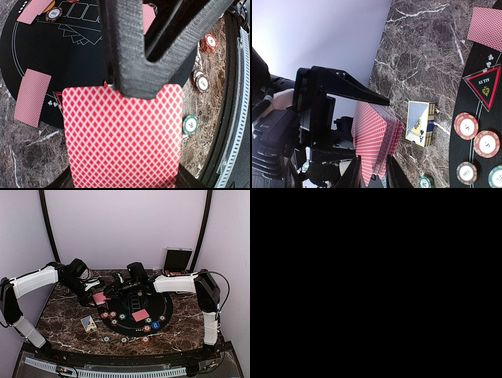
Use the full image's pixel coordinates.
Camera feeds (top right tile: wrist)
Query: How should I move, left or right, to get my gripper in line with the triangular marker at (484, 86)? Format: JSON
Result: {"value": "right"}
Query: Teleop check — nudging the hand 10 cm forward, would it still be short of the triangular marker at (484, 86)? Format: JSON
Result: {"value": false}
